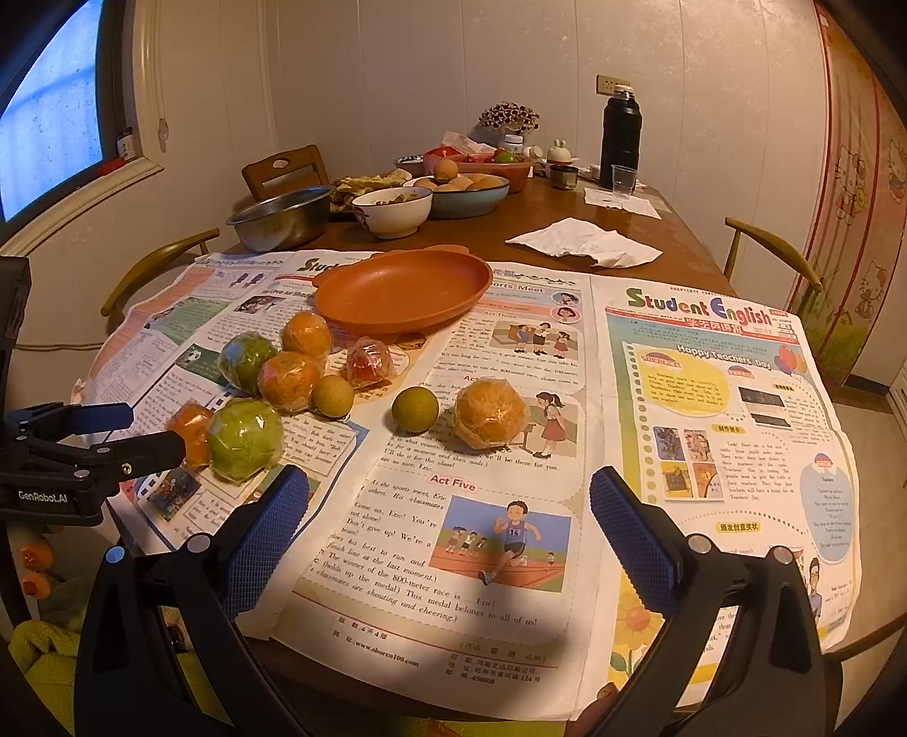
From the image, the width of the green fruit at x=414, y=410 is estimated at 1 inch.
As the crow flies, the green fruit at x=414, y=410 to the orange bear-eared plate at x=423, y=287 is 7 inches.
